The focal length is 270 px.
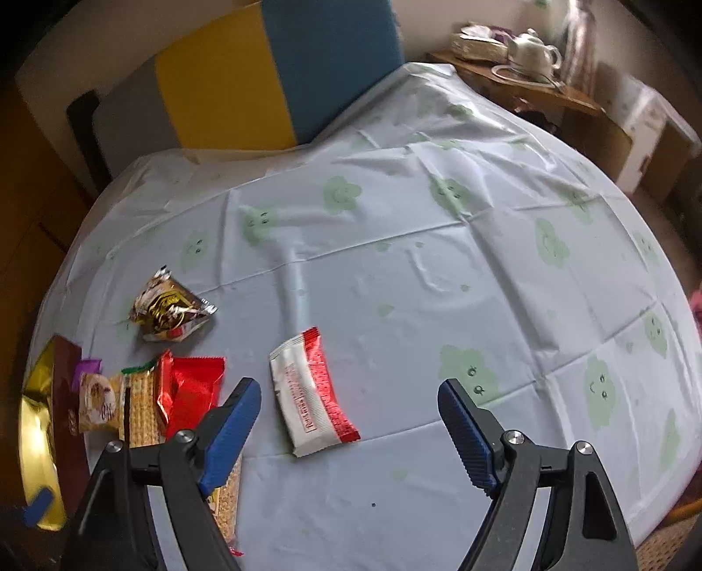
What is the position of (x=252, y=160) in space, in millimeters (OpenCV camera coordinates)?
(-273, -415, 651)

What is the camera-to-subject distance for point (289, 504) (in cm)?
14.7

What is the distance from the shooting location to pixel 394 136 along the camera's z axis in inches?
19.30

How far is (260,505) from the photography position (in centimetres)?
14.8

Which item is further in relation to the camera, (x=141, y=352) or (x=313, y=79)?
(x=313, y=79)

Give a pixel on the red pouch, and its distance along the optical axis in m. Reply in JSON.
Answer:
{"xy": [189, 391], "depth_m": 0.187}

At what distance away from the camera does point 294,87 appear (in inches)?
22.35

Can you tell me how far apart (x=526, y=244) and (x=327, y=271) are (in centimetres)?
19.4

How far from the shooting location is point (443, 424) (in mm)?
162

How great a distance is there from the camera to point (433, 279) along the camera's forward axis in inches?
8.50

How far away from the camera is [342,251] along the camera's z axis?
24.5cm

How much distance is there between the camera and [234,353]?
0.213m

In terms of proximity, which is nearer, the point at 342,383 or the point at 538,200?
the point at 342,383

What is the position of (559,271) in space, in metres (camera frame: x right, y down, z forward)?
(0.199, -0.034, 0.197)

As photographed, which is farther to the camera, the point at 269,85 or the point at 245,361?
the point at 269,85

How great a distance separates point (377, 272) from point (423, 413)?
0.395 ft

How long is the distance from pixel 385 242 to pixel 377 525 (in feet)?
0.753

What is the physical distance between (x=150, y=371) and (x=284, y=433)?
14.7cm
